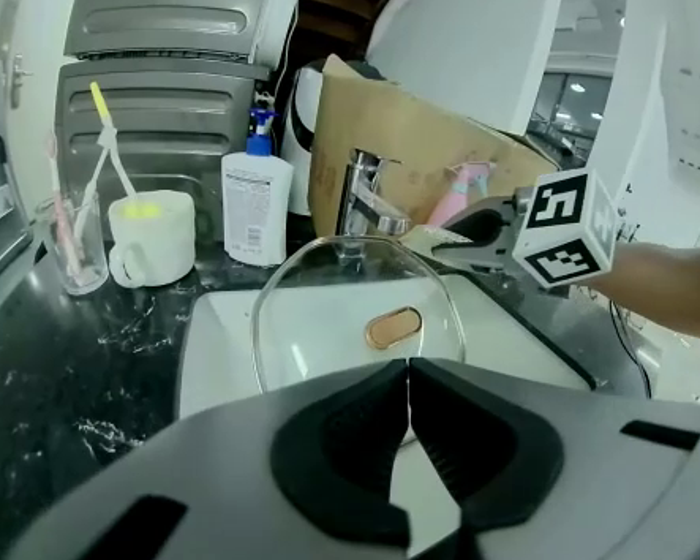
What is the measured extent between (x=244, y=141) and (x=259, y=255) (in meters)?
0.351

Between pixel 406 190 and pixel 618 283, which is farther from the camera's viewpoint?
pixel 406 190

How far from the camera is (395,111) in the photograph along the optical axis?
0.320 metres

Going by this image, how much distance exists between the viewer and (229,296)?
0.311m

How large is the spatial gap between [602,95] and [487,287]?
5.744 m

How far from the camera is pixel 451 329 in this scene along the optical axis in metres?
0.360

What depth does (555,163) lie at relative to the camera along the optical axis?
433 mm

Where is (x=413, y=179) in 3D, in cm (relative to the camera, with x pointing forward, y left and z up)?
(39.7, -11.1, 18.3)

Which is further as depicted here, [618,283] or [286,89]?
[286,89]

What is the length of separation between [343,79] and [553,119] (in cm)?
579.7

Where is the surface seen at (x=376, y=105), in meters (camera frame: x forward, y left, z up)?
(0.340, -0.034, 0.295)

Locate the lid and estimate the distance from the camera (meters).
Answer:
[342, 318], 0.357 meters

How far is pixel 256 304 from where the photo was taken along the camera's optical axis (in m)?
0.294

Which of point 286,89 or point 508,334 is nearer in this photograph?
point 508,334

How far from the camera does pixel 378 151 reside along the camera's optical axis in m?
0.369

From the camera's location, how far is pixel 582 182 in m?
0.123

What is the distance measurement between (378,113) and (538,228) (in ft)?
1.075

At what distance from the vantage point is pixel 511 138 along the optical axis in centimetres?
36.5
